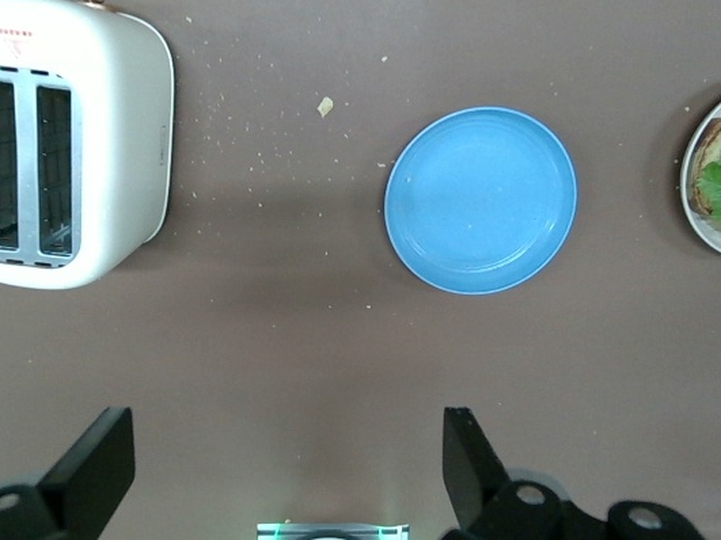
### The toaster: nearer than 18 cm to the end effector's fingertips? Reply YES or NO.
NO.

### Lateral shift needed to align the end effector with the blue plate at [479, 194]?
17.5 cm to the right.

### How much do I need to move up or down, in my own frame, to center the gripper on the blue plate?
5.5 cm up.

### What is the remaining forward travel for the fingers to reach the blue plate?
39.8 cm.

